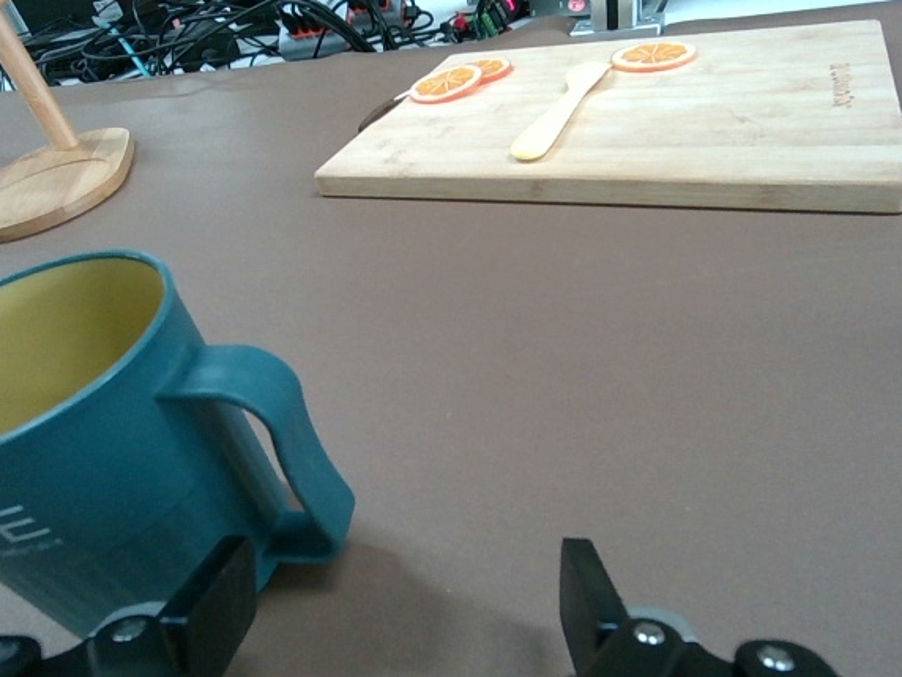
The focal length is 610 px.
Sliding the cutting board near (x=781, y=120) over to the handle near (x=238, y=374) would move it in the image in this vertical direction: down.
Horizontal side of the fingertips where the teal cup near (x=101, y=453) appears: left
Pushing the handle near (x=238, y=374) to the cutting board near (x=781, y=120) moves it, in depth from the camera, farther
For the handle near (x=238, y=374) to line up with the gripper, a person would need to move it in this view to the right.
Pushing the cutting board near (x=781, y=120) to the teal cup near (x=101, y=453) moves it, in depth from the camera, closer
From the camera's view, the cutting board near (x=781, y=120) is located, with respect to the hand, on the right.
